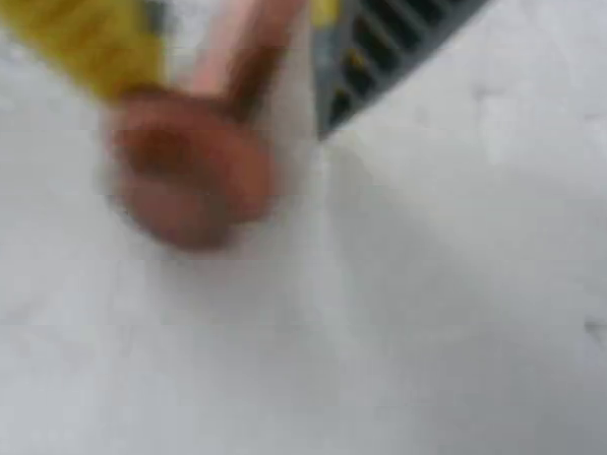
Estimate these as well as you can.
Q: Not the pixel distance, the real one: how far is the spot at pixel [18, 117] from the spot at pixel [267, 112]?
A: In the real scene, the spot at pixel [18, 117] and the spot at pixel [267, 112] are separated by 6.7 cm, point to point.
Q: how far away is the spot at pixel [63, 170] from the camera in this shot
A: From the look of it, the spot at pixel [63, 170] is 12.8 cm from the camera.
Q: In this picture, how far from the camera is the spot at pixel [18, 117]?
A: The range from the camera to the spot at pixel [18, 117] is 12.3 cm.
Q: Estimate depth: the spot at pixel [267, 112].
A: The z-distance from the camera to the spot at pixel [267, 112] is 11.8 cm.
